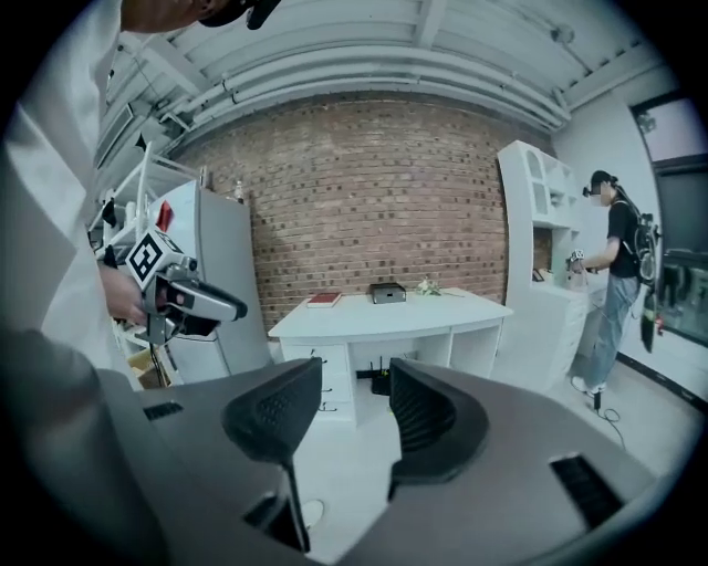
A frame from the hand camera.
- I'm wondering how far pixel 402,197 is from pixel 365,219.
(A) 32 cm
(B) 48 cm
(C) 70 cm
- A
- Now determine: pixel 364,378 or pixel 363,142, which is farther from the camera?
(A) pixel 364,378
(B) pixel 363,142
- A
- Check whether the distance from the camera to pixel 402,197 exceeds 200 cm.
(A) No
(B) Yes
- A
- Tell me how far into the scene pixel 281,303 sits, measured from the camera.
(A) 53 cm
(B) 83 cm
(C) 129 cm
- C
